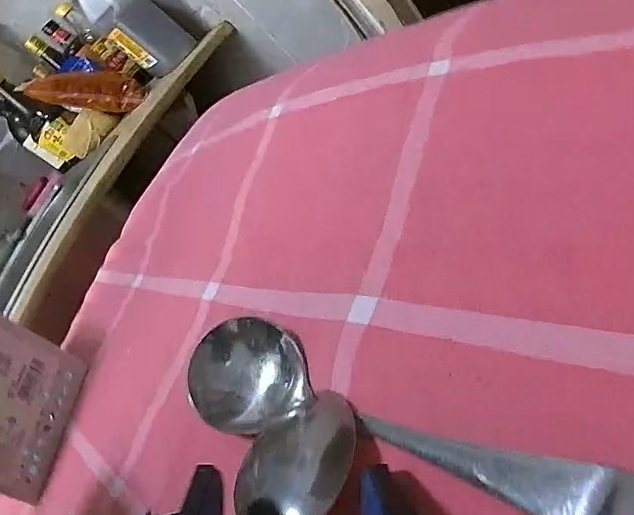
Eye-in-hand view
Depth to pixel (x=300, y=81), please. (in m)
0.256 m

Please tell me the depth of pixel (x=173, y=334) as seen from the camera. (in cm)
22.7 cm

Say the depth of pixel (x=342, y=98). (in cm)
21.4 cm

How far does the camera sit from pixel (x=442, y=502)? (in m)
0.096 m

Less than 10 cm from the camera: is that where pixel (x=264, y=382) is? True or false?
false

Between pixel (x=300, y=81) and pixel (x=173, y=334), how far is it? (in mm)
154 mm

